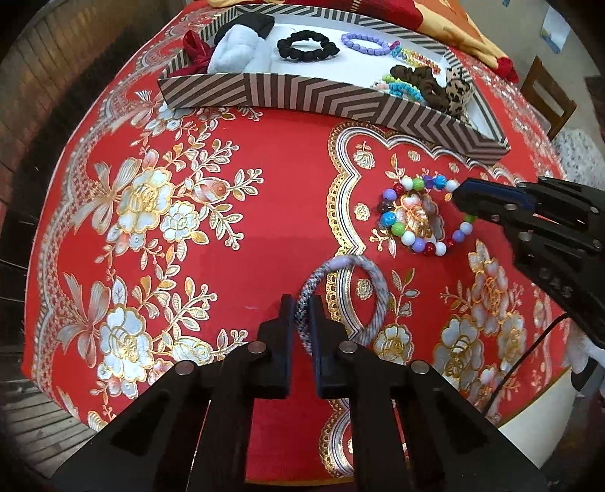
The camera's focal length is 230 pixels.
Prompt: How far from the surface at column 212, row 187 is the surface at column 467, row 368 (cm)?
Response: Close to 22.8 cm.

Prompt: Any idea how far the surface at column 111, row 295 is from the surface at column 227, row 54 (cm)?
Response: approx 20.0 cm

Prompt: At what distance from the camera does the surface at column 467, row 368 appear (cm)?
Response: I'd estimate 12.5 cm.

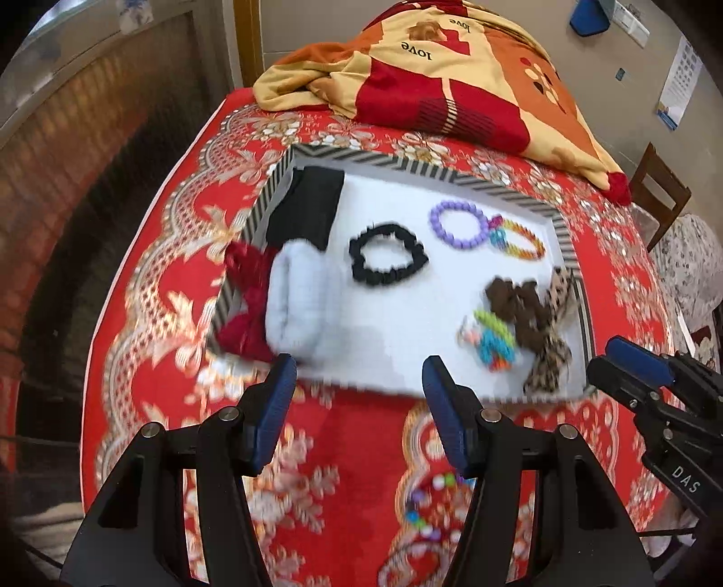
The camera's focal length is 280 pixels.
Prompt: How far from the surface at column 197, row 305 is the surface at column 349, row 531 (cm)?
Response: Close to 22.2 cm.

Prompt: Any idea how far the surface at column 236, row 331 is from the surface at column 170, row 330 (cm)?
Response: approx 8.2 cm

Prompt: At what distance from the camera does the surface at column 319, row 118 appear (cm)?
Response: I'd estimate 34.3 cm.

